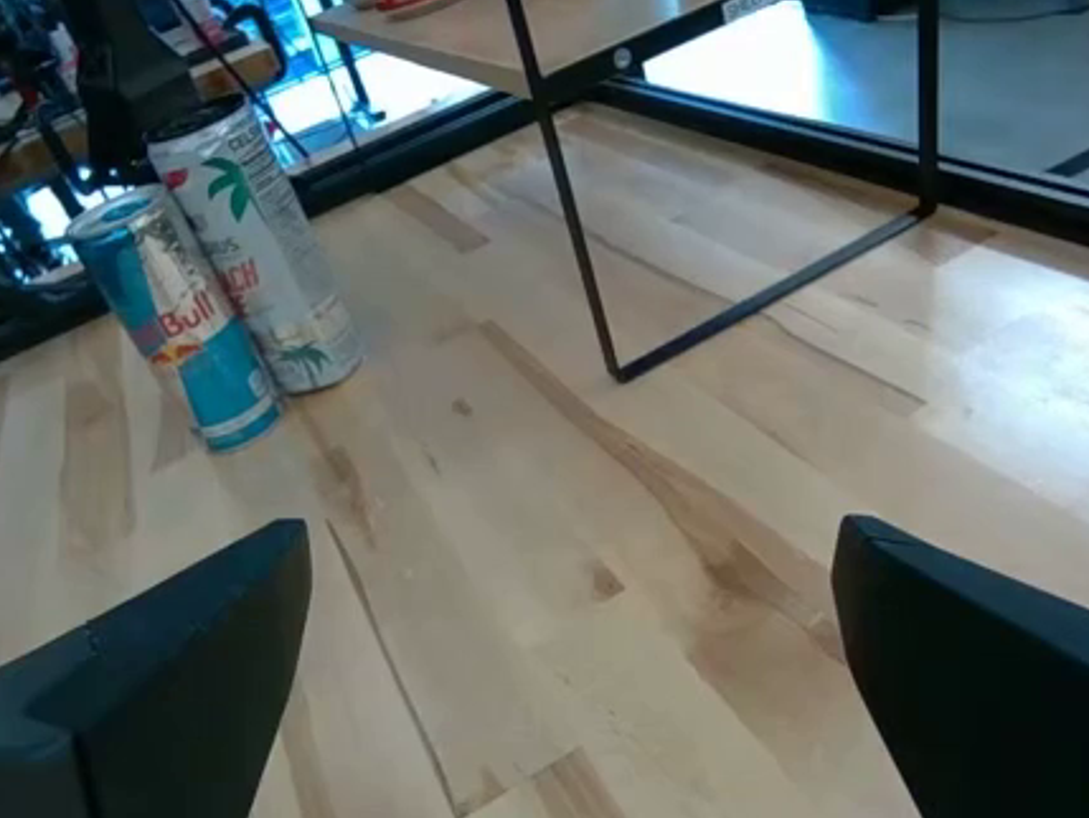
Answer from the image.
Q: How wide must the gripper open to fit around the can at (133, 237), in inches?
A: About 2.0 inches across.
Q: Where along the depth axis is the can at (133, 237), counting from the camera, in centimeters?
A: Close to 39.2 centimeters.
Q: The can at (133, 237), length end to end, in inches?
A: Maybe 5.5 inches.
